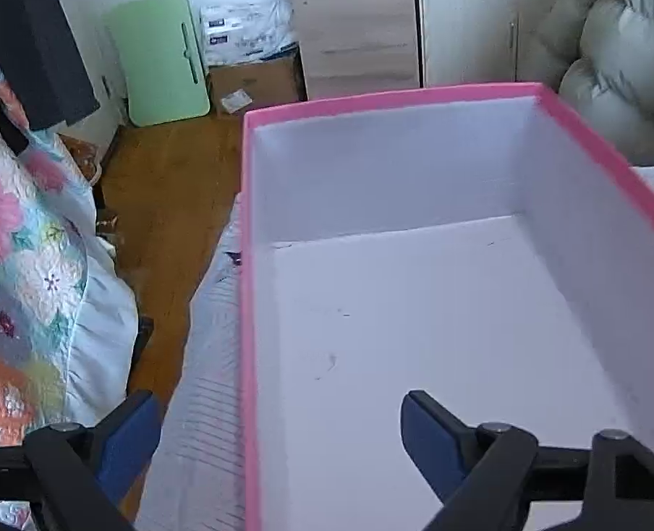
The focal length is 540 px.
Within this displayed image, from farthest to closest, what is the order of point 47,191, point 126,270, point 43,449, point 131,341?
point 126,270
point 131,341
point 47,191
point 43,449

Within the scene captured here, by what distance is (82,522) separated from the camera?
2.42 inches

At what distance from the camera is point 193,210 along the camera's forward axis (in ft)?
5.78

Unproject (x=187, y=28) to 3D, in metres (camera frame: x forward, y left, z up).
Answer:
(2.078, 0.573, 1.007)

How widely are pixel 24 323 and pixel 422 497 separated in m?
0.89

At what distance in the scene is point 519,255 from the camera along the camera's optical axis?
36.9 cm

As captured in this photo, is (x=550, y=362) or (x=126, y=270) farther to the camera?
(x=126, y=270)

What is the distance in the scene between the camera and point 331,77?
1986mm

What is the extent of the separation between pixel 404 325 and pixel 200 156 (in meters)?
1.85

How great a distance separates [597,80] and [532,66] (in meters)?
0.41

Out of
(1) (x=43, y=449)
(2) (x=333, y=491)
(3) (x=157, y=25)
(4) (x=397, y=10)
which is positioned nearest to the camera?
(1) (x=43, y=449)

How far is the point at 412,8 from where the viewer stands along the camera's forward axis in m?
1.80

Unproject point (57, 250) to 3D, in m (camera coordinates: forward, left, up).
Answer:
(0.973, 0.529, 0.031)

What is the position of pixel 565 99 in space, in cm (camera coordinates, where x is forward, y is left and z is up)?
(108.5, -53.8, 36.7)

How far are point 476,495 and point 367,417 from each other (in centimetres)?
21.3

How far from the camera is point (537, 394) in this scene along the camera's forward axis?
281mm

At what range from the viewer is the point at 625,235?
0.26 m

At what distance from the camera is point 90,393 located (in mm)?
1011

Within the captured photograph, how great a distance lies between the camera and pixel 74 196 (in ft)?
3.57

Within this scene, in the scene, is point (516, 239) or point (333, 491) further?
point (516, 239)

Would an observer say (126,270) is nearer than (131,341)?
No

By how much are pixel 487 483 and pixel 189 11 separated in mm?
2315

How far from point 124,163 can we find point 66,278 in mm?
1218
